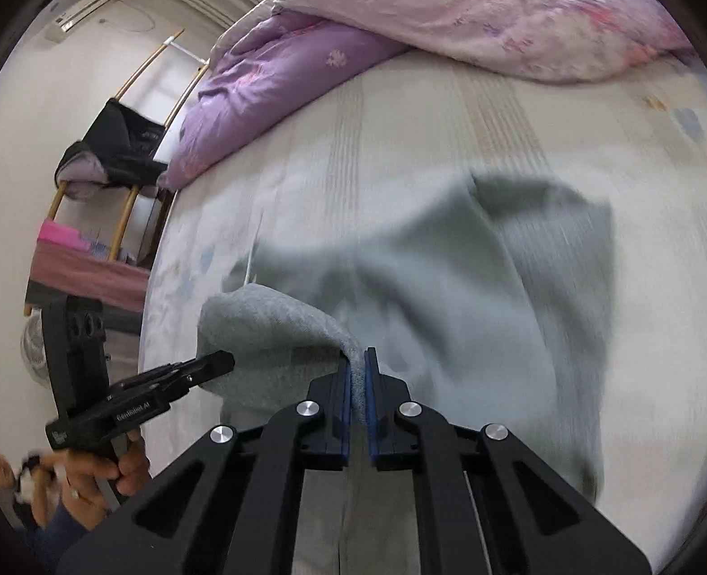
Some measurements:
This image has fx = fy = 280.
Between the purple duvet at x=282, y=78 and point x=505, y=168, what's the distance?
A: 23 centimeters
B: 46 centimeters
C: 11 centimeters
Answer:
B
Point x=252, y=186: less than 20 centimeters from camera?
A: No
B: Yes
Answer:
A
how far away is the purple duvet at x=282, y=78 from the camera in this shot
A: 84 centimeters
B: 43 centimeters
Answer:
B
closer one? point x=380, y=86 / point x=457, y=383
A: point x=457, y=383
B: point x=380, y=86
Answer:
A
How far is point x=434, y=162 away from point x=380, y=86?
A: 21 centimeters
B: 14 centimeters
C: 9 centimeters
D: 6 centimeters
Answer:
A
